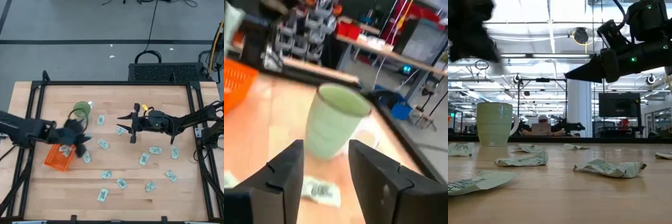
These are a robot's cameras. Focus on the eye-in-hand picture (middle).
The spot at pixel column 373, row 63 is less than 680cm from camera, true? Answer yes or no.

yes

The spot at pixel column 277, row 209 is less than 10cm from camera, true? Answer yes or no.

yes

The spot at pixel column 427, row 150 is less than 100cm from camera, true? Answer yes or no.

no

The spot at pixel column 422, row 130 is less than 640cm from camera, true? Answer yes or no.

yes

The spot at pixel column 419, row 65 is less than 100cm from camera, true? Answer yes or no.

no

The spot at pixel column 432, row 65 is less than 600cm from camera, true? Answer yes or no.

yes

